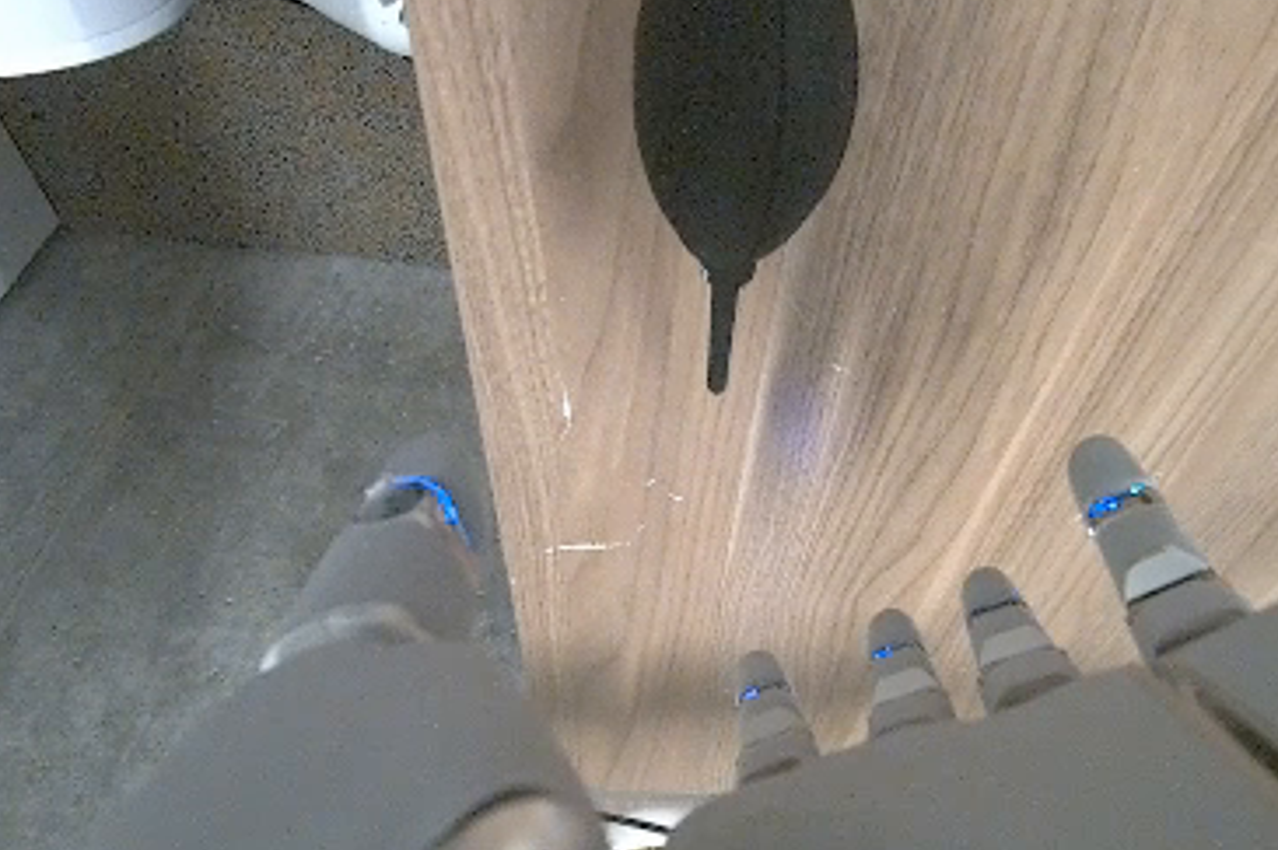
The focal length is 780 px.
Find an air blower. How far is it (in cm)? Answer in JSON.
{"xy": [744, 78], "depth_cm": 16.9}
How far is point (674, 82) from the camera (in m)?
0.18
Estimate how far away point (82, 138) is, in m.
1.13
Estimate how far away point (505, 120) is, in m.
0.22
